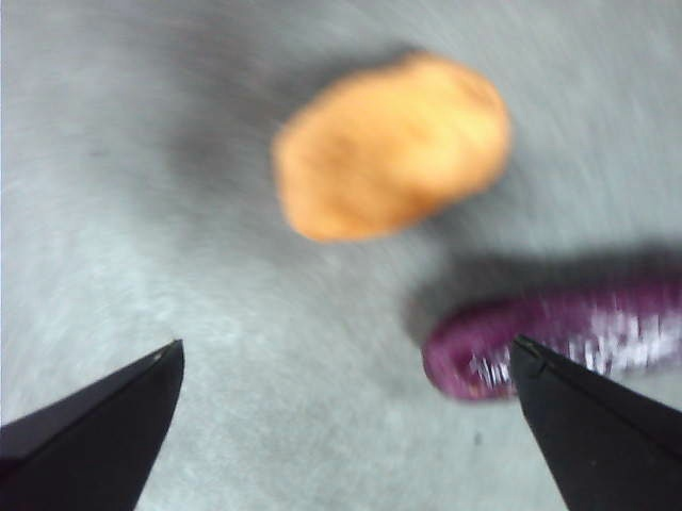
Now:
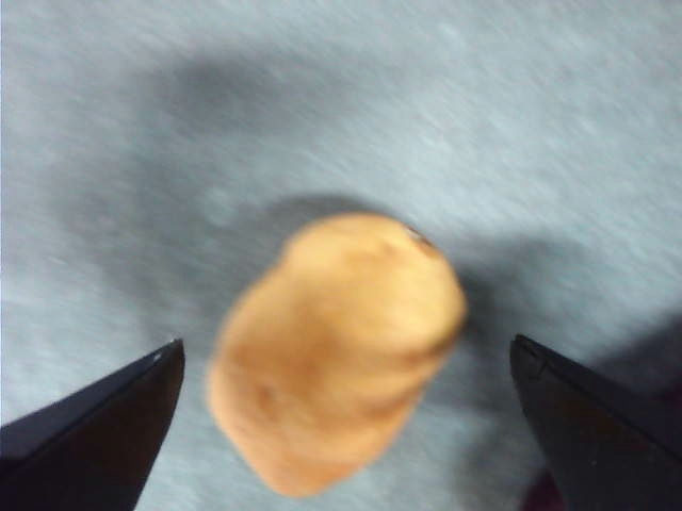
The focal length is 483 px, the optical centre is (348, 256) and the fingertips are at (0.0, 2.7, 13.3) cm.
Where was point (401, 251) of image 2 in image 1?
[476, 92]
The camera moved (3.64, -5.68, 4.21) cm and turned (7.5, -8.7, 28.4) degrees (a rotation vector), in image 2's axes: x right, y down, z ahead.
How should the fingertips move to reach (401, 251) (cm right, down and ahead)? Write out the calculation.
Same point in image 1: (476, 92)
Lens distortion: small
With the camera's turn undone = (476, 92) rotated by (-7.5, 8.7, -28.4) degrees = (468, 95)
Disparity in y = 95 − 251 = -156 px
Pixels from centre = 95 − 256 = -161 px
Depth = (focal length × move down − pixels from centre × move ahead) ÷ disparity = (483 × (-5.68) − (-161) × 4.21) ÷ (-156) = (-2743.44 − (-677.81)) ÷ (-156) = -2065.63 ÷ (-156) = 13.2 cm
Right of the camera = (x − centre x) × depth ÷ focal length = (401 − 348) × 13.2 ÷ 483 = 1.4 cm
Down from the camera = (y − centre y) × depth ÷ focal length = (251 − 256) × 13.2 ÷ 483 = -0.1 cm
Offset = (right, down, depth) − fingertips = (1.4, -0.1, 13.2) − (0.0, 2.7, 13.3) = (1.4, -2.8, -0.1) cm
Is that point where the fingertips would close? no
